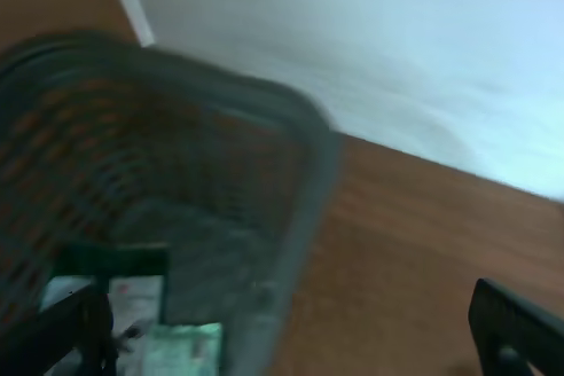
Input: i need the depth for the basket @ (107,145)
Reply in plain English.
Output: Close to 0.435 meters.
Input: How far apart sideways are the gripper tips and the basket @ (107,145), and in what direction? Reply in plain English.
Output: Approximately 0.217 meters left.
